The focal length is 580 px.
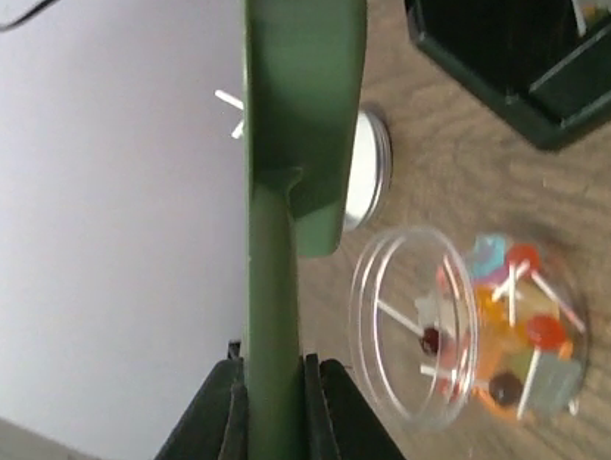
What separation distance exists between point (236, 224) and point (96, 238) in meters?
0.173

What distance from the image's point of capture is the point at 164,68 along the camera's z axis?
66.0cm

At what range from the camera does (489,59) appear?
0.721ft

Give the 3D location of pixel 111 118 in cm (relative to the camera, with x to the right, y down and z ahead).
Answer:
(-22.9, -13.0, 65.4)

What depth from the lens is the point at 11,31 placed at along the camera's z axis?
0.598 metres

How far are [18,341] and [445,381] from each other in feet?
1.976

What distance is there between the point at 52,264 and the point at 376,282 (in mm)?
516

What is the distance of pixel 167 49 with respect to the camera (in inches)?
25.83

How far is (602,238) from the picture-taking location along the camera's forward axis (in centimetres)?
22.7

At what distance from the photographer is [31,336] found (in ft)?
2.250

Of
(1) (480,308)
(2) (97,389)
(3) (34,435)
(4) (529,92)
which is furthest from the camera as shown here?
(2) (97,389)

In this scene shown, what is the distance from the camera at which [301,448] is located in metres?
0.077

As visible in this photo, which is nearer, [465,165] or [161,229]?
[465,165]

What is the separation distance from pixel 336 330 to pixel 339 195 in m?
0.331

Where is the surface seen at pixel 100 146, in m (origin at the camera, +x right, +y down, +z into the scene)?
(-0.242, -0.098, 0.658)

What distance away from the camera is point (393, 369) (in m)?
0.280

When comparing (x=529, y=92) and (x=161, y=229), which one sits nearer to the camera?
(x=529, y=92)

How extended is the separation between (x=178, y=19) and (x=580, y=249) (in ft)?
1.811

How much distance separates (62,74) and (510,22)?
21.43 inches

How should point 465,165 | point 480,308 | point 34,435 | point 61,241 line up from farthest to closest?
1. point 61,241
2. point 34,435
3. point 465,165
4. point 480,308

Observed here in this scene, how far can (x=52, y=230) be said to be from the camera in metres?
0.663

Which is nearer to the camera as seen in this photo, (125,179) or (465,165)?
(465,165)

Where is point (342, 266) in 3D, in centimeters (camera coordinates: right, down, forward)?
(2.8, 2.7, 44.9)
